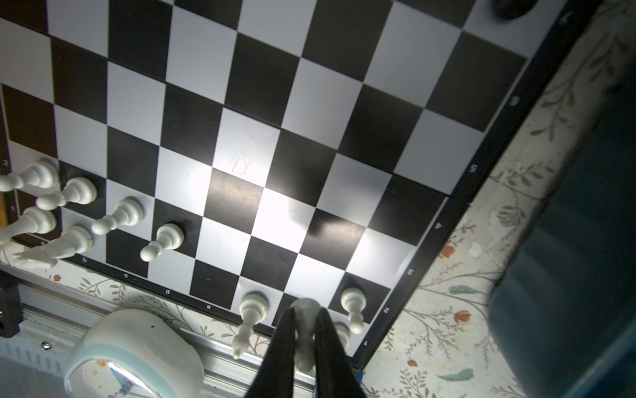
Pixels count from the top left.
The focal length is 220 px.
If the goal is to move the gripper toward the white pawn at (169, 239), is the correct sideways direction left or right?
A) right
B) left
B) left
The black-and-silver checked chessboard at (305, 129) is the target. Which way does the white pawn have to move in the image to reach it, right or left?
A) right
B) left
A) right
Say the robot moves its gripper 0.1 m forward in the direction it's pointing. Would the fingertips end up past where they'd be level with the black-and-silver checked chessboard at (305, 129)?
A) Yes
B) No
A) Yes
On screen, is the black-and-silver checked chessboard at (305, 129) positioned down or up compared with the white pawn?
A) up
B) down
A) up
